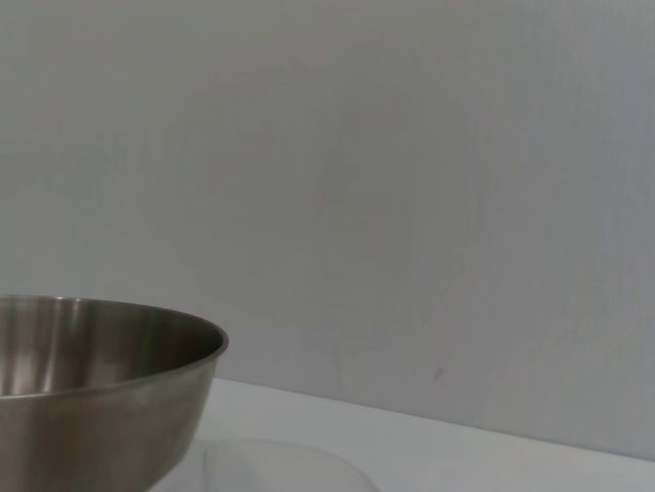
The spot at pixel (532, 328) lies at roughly 18.4 inches from the camera.
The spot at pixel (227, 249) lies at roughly 21.5 inches from the camera.
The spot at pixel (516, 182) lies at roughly 18.0 inches from the camera.
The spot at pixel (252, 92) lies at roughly 20.4 inches from the camera.
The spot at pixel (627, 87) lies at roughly 16.6 inches from the camera.
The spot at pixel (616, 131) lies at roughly 16.9 inches from the camera.
